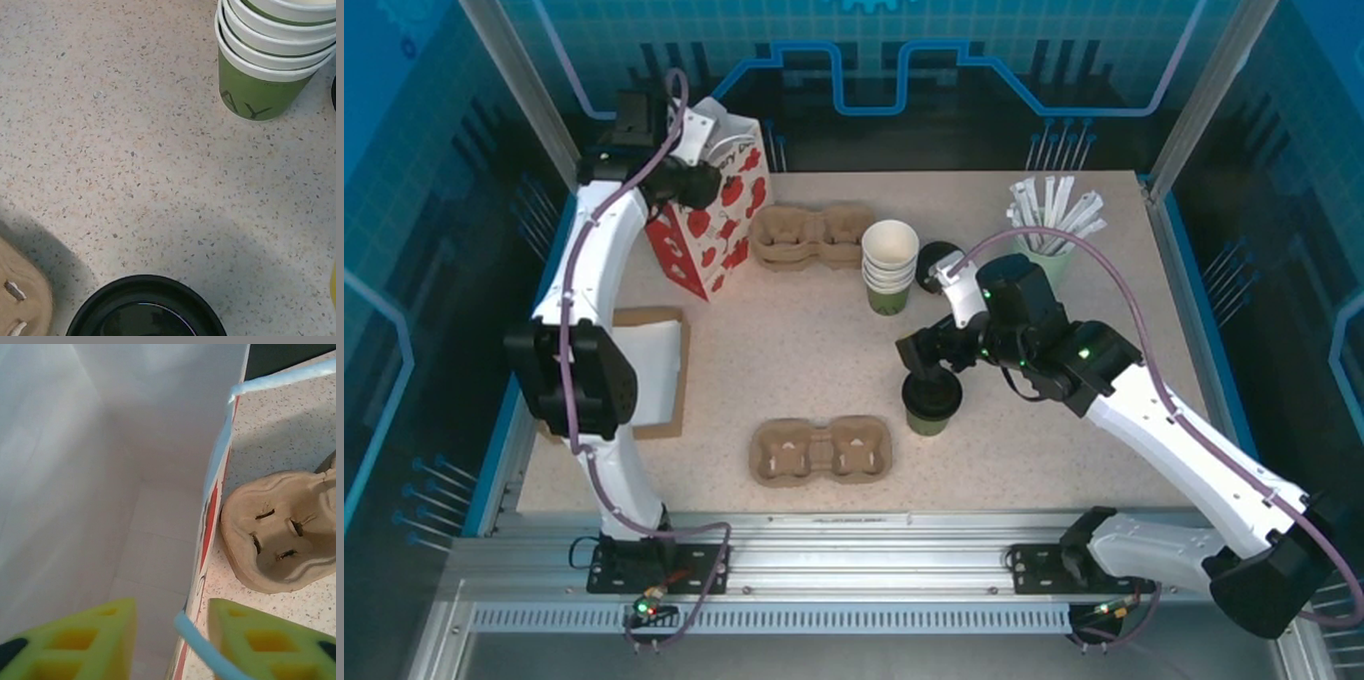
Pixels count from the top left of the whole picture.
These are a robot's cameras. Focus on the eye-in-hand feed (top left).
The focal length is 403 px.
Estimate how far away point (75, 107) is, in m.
0.394
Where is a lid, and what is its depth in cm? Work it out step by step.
Position in the image: (147, 322)
Endpoints: (74, 318), (217, 318)
Size in pixels = 217 − 74 = 143 px
True size ≈ 7.5 cm
Distance from the camera = focal length × true size / size in pixels = 403 × 7.5 / 143 = 21.1 cm
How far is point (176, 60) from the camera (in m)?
0.406
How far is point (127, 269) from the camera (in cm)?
32.6
